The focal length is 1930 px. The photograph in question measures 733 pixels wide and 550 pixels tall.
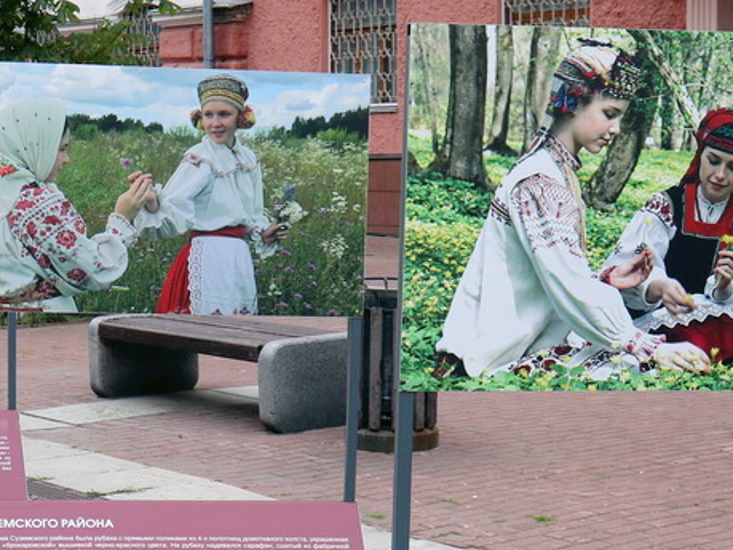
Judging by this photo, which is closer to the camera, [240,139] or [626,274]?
[626,274]

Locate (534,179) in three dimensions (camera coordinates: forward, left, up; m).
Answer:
(4.26, -0.36, 0.21)

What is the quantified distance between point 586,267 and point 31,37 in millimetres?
13814

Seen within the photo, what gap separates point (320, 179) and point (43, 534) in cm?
163

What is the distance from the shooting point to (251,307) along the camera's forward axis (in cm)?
679

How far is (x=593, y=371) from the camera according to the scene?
4399mm

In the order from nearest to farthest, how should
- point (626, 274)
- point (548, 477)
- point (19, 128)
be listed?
point (626, 274)
point (19, 128)
point (548, 477)

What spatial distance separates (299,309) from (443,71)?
2.66 metres

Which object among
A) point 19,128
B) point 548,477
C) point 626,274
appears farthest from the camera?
point 548,477

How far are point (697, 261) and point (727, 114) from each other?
34cm

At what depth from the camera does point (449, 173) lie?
422 centimetres

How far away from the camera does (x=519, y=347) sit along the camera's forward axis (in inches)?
170

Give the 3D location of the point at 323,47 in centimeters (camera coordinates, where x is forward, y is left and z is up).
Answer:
(2316, 52, 272)

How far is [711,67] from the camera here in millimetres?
4466

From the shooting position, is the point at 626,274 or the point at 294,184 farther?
the point at 294,184

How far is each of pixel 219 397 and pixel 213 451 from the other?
1.99m

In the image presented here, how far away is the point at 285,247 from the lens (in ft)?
22.1

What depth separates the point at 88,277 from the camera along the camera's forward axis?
661 cm

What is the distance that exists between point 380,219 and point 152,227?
51.8ft

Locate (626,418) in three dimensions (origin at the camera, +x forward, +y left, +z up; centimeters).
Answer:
(1112, -147, -81)

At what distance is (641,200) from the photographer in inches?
173

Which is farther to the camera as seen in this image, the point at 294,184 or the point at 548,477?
the point at 548,477

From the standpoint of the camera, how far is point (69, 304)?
21.6 feet
